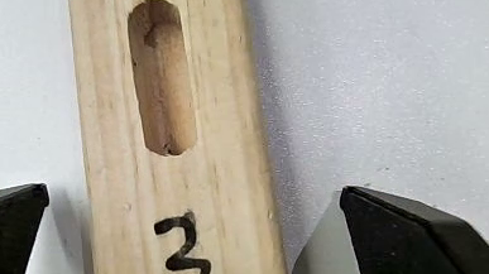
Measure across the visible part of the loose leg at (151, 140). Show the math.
Real size: about 3.9 cm
Edges: (84, 148), (261, 129)
Apparent size = sqrt((261 - 84)^2 + (148 - 129)^2) = 178 px
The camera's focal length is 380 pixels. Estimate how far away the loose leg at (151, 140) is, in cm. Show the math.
Distance from the camera = focal length * real size / apparent size = 380 * 3.9 / 178 = 8.3 cm
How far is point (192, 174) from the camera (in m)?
0.081
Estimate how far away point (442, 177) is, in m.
0.104
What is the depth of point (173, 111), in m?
0.089
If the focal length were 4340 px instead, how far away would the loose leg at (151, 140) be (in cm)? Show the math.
Distance from the camera = focal length * real size / apparent size = 4340 * 3.9 / 178 = 95.1 cm
